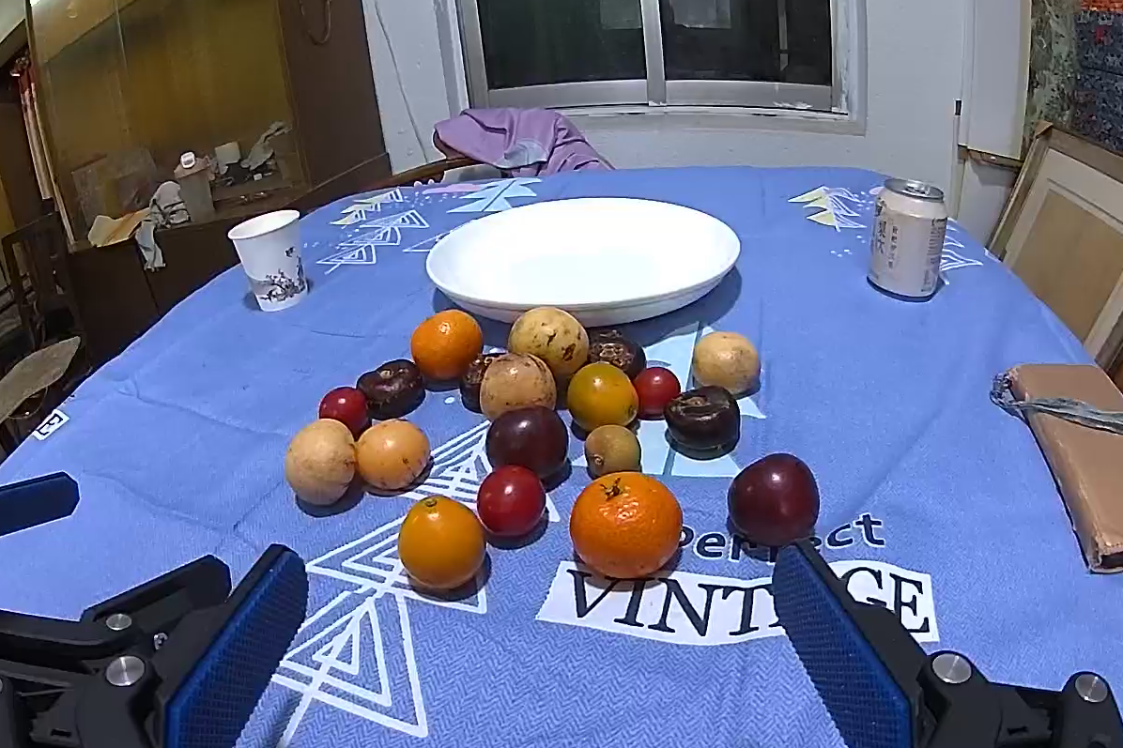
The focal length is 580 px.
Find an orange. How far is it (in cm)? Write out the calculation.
Location: (625, 517)
Edge pixels: (570, 525), (681, 525)
Apparent span = 681 − 570 = 111 px
Real span ≈ 4.4 cm
Depth = focal length × real span ÷ apparent span = 580 × 4.4 ÷ 111 = 23.0 cm
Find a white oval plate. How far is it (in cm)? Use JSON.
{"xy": [599, 259], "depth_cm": 50.6}
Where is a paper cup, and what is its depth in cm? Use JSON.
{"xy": [266, 242], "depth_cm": 47.9}
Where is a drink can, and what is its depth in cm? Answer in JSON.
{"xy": [913, 208], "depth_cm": 37.1}
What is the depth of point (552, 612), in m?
0.220
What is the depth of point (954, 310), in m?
0.384
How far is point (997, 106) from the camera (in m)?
1.074
